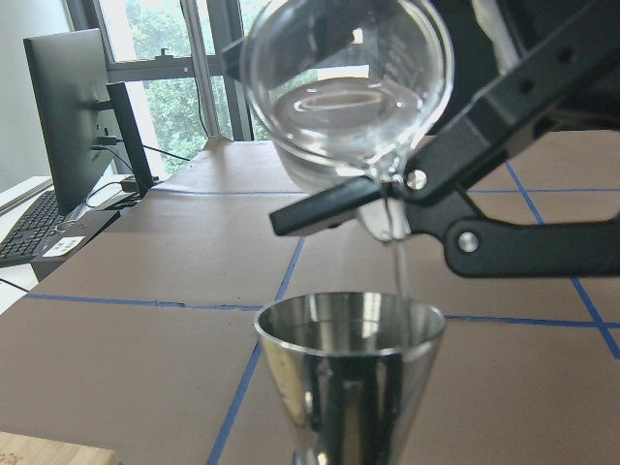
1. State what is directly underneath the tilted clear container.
A shiny metal cup is under the tilted clear container.
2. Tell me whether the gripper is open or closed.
The gripper is closed around a clear container.
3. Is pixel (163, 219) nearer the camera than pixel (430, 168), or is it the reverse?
pixel (430, 168)
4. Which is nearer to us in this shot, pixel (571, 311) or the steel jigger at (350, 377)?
steel jigger at (350, 377)
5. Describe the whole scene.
A black gripper holds a tilted clear container, and clear liquid streams from it into a shiny metal cup below. The brown work surface is marked with blue lines. In the background at the left are a monitor and a keyboard, with windows behind them showing green trees.
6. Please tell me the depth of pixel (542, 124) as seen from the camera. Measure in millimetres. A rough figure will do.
114
